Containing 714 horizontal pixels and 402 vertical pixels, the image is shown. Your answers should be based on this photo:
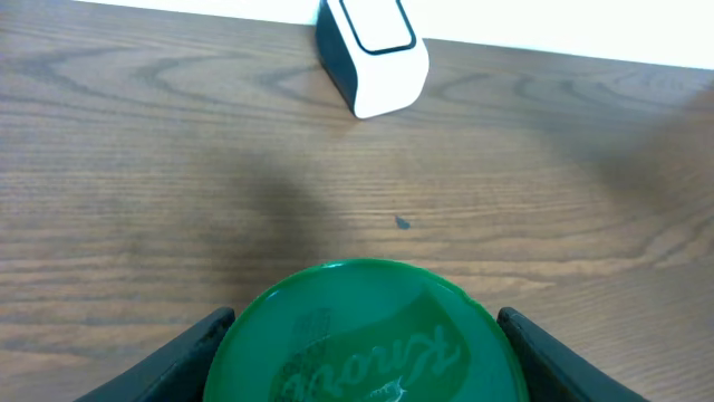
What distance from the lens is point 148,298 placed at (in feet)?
0.806

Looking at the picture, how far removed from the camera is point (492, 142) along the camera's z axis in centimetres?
41.9

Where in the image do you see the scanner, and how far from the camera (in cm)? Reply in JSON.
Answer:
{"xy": [374, 56], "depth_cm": 34.1}

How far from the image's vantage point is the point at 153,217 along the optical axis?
0.274 m

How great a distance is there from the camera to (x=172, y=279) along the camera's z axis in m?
0.256

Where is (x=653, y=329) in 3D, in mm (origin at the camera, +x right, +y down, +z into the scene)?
(281, 123, 343)

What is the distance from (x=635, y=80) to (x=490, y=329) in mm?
702

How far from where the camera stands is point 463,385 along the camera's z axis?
72 millimetres

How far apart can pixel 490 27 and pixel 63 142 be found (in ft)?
1.650

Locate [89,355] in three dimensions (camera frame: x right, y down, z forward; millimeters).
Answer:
(-167, 95, 221)

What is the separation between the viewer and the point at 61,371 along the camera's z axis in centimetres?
21.4

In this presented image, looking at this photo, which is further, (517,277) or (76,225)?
(517,277)

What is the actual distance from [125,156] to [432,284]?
0.977 feet

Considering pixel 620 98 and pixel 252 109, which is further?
pixel 620 98

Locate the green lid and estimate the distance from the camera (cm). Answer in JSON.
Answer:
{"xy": [368, 334], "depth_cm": 8.0}

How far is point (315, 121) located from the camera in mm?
366

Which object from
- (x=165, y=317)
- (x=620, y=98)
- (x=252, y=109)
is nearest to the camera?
(x=165, y=317)

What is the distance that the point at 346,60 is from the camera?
34.8 cm

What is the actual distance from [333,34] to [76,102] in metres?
0.234
